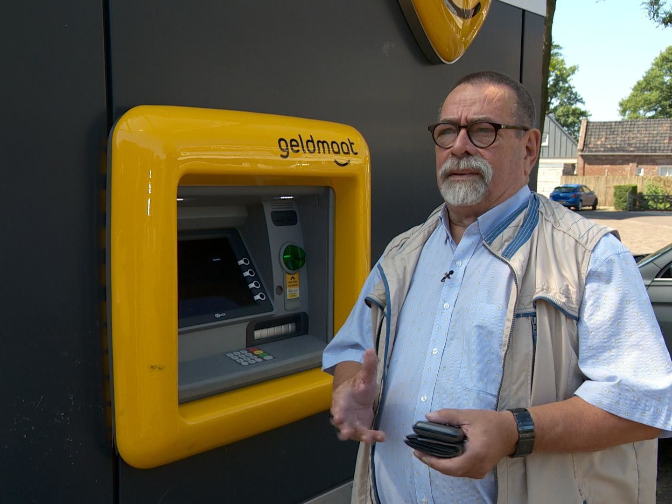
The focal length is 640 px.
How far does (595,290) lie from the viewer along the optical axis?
1319mm

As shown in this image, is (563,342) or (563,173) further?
(563,173)

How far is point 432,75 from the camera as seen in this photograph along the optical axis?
2.79m

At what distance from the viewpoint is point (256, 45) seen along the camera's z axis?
2125 mm

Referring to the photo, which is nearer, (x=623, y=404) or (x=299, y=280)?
(x=623, y=404)

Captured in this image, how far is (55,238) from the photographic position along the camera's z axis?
5.67ft

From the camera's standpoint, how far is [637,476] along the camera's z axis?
1.38 metres

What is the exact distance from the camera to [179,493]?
2.07 meters

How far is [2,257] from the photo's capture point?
164cm

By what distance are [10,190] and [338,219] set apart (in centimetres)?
112

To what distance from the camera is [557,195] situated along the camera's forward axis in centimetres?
2589

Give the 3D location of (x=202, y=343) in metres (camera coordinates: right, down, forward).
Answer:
(-0.44, 0.30, 2.14)

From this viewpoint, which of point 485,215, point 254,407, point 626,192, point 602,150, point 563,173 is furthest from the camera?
point 563,173

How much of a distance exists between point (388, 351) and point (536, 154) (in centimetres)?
66

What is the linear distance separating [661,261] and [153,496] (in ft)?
10.3

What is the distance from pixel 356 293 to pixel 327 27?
0.98 meters

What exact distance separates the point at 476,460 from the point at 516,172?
2.48 ft

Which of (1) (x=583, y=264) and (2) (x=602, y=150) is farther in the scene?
(2) (x=602, y=150)

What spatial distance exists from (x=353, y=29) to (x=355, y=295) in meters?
1.01

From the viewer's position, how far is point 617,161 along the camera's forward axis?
35832 mm

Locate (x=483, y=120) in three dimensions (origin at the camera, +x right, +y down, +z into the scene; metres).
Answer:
(0.36, -0.32, 1.54)

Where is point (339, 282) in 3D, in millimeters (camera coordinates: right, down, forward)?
(16, 113, 2407)

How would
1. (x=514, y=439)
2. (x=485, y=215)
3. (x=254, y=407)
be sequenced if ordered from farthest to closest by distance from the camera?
(x=254, y=407)
(x=485, y=215)
(x=514, y=439)
